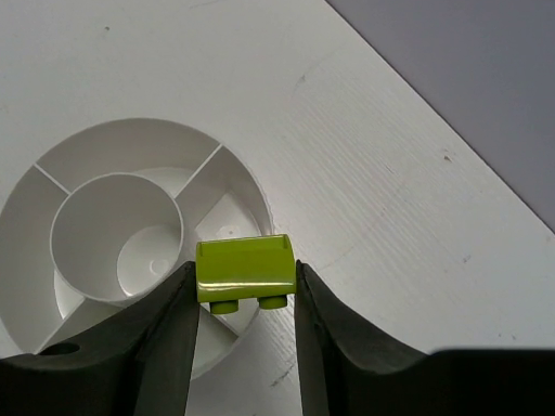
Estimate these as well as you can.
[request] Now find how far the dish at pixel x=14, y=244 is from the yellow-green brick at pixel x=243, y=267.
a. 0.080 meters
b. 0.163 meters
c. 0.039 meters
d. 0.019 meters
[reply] b
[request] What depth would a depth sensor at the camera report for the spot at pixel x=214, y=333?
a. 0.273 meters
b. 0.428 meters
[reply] a
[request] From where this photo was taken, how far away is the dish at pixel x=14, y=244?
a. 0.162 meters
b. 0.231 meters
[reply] b
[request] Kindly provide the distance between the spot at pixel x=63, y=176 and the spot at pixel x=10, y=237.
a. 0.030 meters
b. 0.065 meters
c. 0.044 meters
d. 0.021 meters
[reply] c
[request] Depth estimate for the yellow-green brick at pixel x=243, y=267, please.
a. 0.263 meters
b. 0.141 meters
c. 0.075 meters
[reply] b
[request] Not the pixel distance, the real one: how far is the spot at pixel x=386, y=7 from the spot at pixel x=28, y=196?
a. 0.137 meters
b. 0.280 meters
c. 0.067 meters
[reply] b
